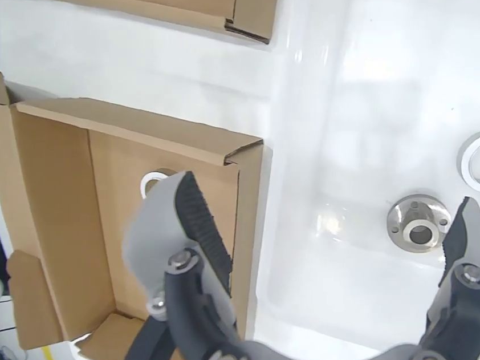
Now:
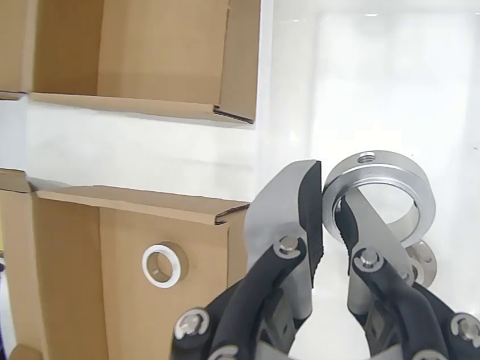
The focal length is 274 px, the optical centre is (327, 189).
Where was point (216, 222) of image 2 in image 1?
[225, 162]
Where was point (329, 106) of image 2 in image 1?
[365, 33]
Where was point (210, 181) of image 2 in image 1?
[214, 107]
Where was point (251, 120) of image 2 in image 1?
[268, 39]
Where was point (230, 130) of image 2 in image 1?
[243, 49]
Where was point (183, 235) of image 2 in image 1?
[184, 164]
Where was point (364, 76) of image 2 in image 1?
out of view
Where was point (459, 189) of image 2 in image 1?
out of view
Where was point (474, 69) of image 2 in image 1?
out of view
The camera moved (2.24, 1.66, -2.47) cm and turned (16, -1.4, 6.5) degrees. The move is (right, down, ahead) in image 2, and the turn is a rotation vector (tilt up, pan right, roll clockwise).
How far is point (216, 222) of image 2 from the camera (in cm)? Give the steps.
In image 1: (225, 162)
Lens distortion: small
Without the rotation = (225, 162) rotated by (-16, 1.4, -6.5) degrees = (233, 250)
Parallax in y = 250 − 222 = 28 px
Pixels from centre = 250 − 189 = 61 px
Depth = (focal length × move down − pixels from centre × move ahead) ÷ parallax = (274 × 1.66 − 61 × (-2.47)) ÷ 28 = (454.84 − (-150.67)) ÷ 28 = 605.51 ÷ 28 = 21.6 cm
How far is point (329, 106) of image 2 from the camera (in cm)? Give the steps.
In image 1: (365, 33)
Lens distortion: small
Without the rotation = (365, 33) rotated by (-16, 1.4, -6.5) degrees = (355, 119)
Parallax in x = 355 − 329 = 26 px
Pixels from centre = 355 − 327 = 28 px
Depth = (focal length × move right − pixels from centre × move ahead) ÷ parallax = (274 × 2.24 − 28 × (-2.47)) ÷ 26 = (613.76 − (-69.16)) ÷ 26 = 682.92 ÷ 26 = 26.3 cm
